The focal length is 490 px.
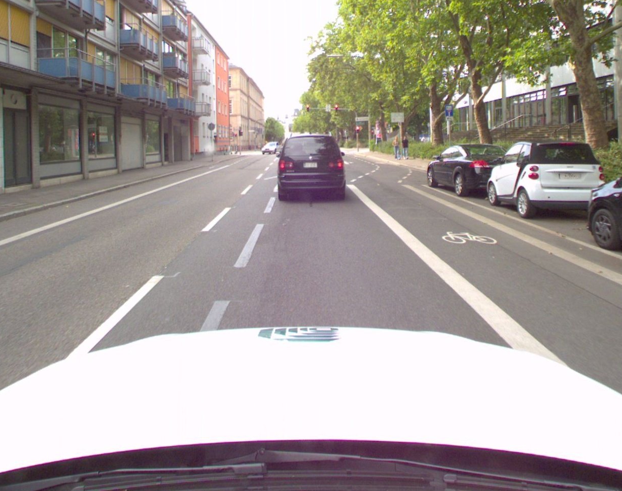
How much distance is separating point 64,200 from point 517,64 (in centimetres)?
1548

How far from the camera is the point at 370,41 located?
32.5 meters

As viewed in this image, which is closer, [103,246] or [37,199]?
[103,246]

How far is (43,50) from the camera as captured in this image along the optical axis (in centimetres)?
1627

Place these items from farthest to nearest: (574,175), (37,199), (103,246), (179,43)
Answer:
(179,43) > (37,199) > (574,175) > (103,246)

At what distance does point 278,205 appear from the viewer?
11768 mm

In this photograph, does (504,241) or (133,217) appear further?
(133,217)

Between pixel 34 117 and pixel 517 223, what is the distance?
50.6ft

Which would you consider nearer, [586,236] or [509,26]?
[586,236]

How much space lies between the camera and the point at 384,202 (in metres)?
12.3

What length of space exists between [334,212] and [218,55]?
4848 cm

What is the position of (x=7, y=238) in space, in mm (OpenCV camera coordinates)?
(-5379, -129, 8616)

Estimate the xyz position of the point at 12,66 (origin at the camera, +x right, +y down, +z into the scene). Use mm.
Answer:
(-8607, -4989, 13044)

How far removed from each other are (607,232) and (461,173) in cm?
678

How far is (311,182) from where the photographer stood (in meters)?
11.9

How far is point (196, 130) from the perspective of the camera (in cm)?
4258

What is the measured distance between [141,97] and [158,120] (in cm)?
734

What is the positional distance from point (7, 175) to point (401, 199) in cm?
1216

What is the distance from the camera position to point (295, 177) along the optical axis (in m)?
11.9

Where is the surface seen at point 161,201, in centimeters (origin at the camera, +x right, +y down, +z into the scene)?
(-418, -122, 1344)

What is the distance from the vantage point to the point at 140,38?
23430mm

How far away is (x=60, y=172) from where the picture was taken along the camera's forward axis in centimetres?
1834

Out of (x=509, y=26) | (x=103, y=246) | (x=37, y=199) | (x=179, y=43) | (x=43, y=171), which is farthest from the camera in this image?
(x=179, y=43)
